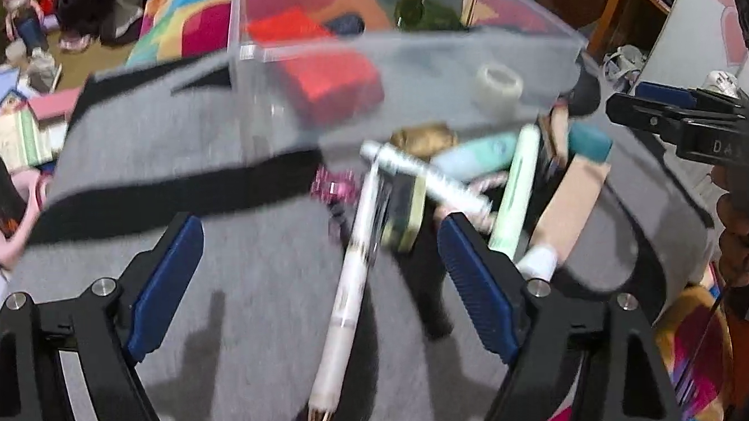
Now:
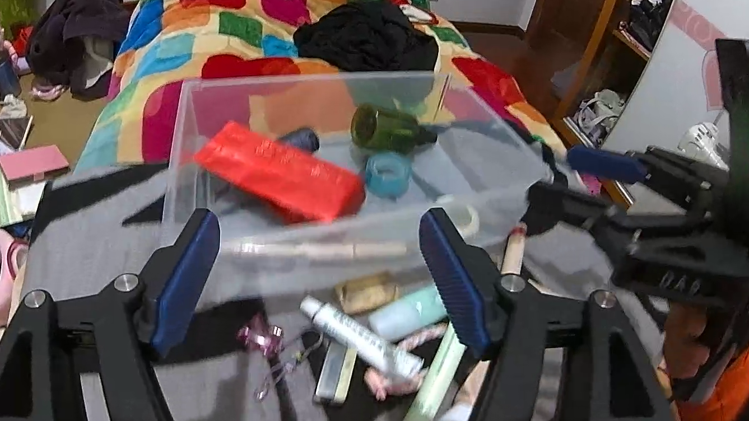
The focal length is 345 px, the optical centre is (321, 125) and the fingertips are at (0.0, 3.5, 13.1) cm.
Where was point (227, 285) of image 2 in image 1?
[280, 138]
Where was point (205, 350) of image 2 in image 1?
[262, 198]
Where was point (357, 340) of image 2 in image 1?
[424, 176]
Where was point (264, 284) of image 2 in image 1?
[320, 134]
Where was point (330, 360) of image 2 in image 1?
[396, 198]
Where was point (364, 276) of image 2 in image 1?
[420, 126]
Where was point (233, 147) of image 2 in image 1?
[284, 27]
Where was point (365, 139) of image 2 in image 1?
[412, 24]
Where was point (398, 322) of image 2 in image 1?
[461, 166]
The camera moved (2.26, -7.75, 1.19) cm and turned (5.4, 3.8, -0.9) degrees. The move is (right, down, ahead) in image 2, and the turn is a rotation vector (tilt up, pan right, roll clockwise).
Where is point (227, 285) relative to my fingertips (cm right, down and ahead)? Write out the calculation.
Same point in image 1: (280, 138)
Lens distortion: too large to triangulate
Depth by eye ~ 18.5 cm
Right of the camera ~ -5.6 cm
Down from the camera ~ 9.6 cm
Offset = (right, down, depth) - fingertips = (-5.6, 9.6, 18.5) - (0.0, 3.5, 13.1) = (-5.6, 6.1, 5.4) cm
Between the fingers? no
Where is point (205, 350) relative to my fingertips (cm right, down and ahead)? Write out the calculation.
Same point in image 1: (262, 198)
Lens distortion: too large to triangulate
Depth by eye ~ 16.5 cm
Right of the camera ~ -6.9 cm
Down from the camera ~ 13.5 cm
Offset = (right, down, depth) - fingertips = (-6.9, 13.5, 16.5) - (0.0, 3.5, 13.1) = (-6.9, 10.0, 3.4) cm
Between the fingers? no
